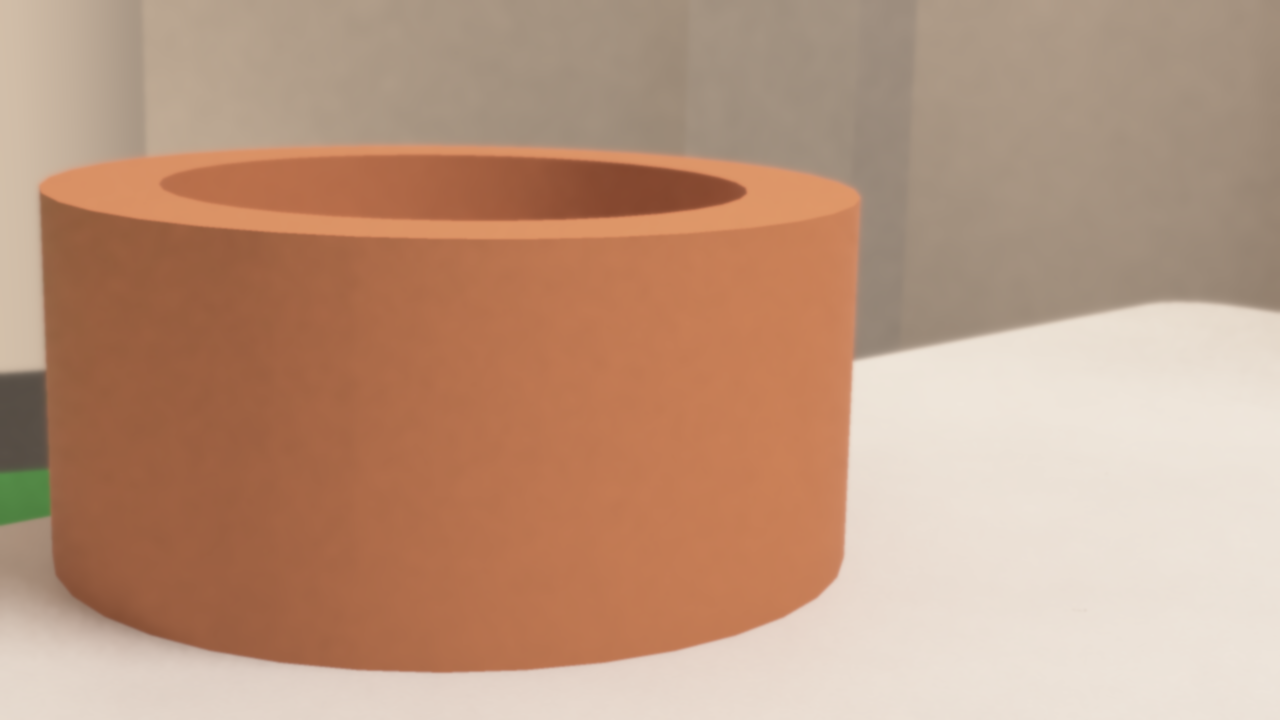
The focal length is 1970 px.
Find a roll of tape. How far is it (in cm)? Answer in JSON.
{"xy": [446, 400], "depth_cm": 21.0}
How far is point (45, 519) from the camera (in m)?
0.27
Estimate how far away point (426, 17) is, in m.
4.68
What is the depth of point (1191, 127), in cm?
347.6
